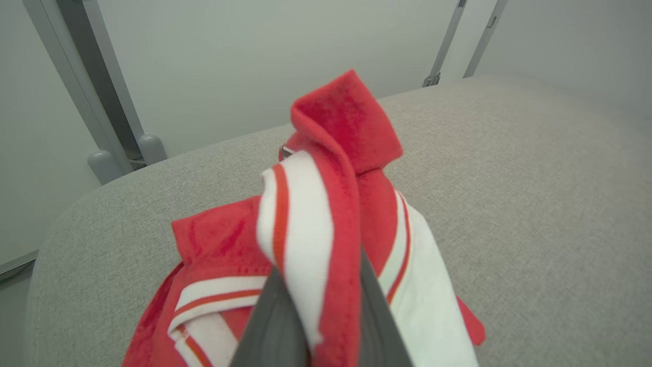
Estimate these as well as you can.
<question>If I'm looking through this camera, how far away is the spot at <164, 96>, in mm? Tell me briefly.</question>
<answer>The depth of the spot at <164, 96> is 449 mm.</answer>
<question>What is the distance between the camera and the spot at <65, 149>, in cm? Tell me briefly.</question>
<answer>The camera sees the spot at <65, 149> at a depth of 39.0 cm.</answer>
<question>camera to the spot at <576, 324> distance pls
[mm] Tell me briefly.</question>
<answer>The spot at <576, 324> sits 156 mm from the camera.</answer>
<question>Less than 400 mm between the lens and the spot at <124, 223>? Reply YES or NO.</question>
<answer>YES.</answer>
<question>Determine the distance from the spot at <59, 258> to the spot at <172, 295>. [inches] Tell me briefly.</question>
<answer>The spot at <59, 258> and the spot at <172, 295> are 5.2 in apart.</answer>
